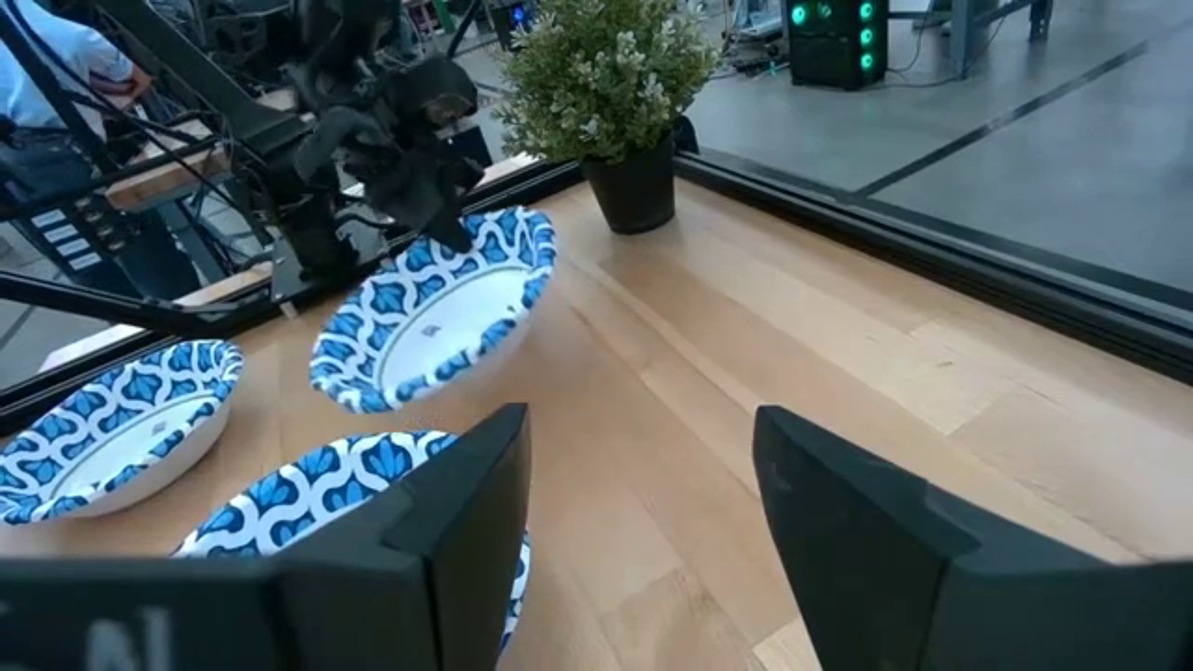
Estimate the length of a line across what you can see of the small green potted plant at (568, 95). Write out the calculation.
Real size ≈ 13.6 cm
Edges: (506, 78), (673, 124)
Size in pixels = √((673 − 506)² + (124 − 78)²) = 173 px
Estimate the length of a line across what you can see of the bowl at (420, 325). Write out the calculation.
Real size ≈ 18.0 cm
Edges: (311, 379), (552, 246)
Size in pixels = √((552 − 311)² + (379 − 246)²) = 275 px
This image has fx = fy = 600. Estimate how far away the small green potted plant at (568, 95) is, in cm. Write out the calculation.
Distance = focal length × real size ÷ size in pixels = 600 × 13.6 ÷ 173 = 47.2 cm
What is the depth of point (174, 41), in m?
0.54
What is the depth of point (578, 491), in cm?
32.6
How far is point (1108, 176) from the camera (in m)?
2.00
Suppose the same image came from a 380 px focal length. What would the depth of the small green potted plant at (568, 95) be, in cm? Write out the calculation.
Distance = focal length × real size ÷ size in pixels = 380 × 13.6 ÷ 173 = 29.9 cm
